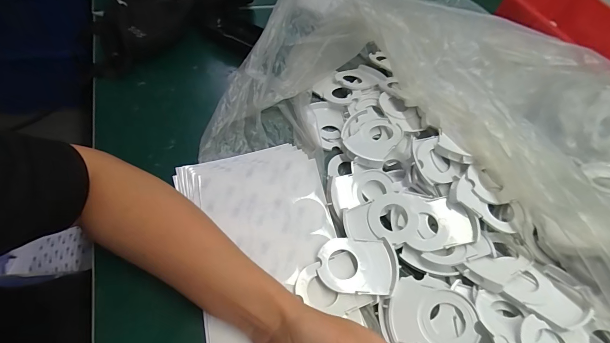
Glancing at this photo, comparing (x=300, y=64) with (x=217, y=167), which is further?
(x=300, y=64)

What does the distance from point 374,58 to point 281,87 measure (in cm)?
19.4

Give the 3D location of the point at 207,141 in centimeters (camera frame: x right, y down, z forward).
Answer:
(-11.9, -3.7, 38.4)

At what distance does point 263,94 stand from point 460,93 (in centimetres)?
24.2

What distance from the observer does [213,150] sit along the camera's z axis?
1.263 feet

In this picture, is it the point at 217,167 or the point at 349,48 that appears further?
the point at 349,48

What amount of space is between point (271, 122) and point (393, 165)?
16.6 centimetres

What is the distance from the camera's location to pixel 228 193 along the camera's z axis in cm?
35.3

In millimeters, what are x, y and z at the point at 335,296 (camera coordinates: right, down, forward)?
(30, 121, 307)

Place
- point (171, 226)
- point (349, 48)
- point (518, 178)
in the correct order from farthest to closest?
1. point (349, 48)
2. point (518, 178)
3. point (171, 226)

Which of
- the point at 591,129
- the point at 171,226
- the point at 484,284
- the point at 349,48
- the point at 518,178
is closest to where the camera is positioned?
the point at 171,226

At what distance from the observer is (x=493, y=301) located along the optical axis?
30.0 centimetres

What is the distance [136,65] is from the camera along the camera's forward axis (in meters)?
0.45

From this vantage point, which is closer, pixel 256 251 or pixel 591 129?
pixel 256 251

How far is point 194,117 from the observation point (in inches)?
16.26

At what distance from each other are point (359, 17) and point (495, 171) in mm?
282

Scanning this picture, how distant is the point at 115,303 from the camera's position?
28.7cm

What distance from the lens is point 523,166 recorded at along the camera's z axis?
0.33 meters

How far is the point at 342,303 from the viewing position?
30.5 centimetres

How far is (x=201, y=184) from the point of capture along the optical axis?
1.162 feet

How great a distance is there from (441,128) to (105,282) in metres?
0.39

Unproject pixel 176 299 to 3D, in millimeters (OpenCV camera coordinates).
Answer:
(-118, 118, 293)

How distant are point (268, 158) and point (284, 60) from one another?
0.15 meters
